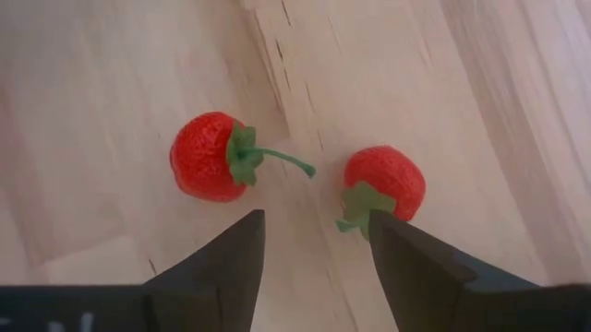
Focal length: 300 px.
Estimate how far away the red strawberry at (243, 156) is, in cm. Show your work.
True size ≈ 3.3 cm
Edges: (222, 201), (255, 133)
Apparent size = √((255 - 222)² + (201 - 133)²) = 76 px
Depth = focal length × true size / apparent size = 300 × 3.3 / 76 = 13.0 cm
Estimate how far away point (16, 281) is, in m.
0.139
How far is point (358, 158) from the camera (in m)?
0.142
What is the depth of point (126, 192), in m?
0.148
